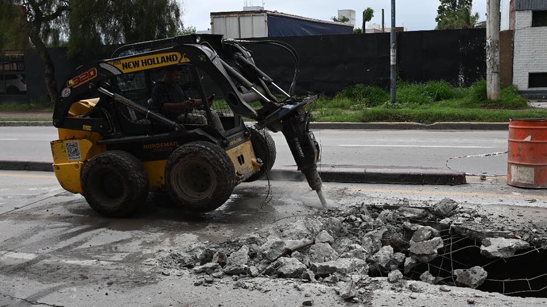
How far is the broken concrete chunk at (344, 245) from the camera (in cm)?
491.8
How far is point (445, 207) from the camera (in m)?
5.727
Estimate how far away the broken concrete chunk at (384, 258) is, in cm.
467.2
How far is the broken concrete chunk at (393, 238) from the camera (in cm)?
523.0
